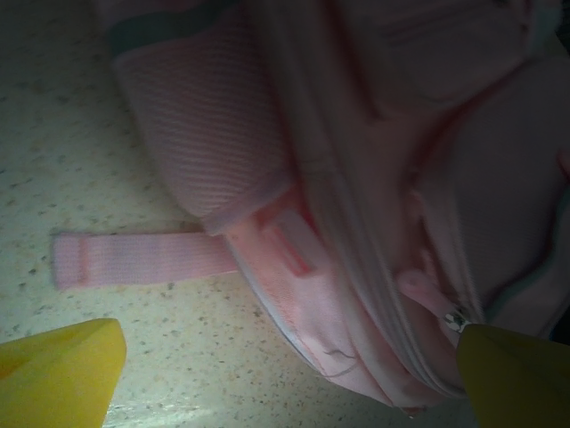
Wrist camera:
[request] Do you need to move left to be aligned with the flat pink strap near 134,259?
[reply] Yes.
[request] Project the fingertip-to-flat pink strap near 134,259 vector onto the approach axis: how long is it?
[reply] ~7.9 centimetres.
